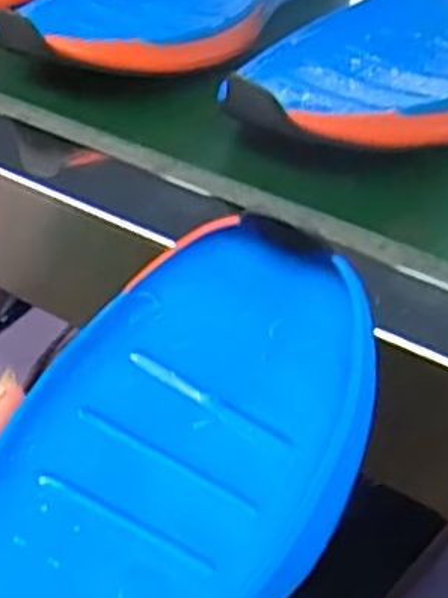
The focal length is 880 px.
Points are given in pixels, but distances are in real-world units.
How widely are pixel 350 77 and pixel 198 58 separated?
2.95 inches

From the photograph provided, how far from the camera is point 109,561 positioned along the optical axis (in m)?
0.256

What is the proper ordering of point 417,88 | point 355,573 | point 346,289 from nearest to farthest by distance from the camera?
1. point 346,289
2. point 417,88
3. point 355,573

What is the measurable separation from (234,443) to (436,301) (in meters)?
0.112

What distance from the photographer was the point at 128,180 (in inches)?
17.93

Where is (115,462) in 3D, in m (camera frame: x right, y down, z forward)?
(-0.034, 0.051, 0.269)

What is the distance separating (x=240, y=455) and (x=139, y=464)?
1.29 inches

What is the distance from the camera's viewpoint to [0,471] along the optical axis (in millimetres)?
274

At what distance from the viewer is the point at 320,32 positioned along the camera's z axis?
448mm

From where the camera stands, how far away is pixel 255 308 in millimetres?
265

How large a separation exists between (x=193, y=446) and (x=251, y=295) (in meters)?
0.048

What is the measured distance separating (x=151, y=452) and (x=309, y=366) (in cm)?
5.5

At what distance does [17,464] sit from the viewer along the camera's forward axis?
0.900 feet

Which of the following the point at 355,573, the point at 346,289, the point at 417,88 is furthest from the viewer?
the point at 355,573

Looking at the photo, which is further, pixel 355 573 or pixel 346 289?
pixel 355 573

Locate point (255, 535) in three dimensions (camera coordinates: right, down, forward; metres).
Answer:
(0.009, 0.066, 0.244)

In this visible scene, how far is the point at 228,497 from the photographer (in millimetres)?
251

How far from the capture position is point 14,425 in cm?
27.8

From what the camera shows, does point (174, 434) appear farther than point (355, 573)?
No

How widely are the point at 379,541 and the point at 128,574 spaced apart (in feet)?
1.550

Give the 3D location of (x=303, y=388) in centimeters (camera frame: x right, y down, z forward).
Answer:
(2.2, 2.6, 25.3)

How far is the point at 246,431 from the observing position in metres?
0.257
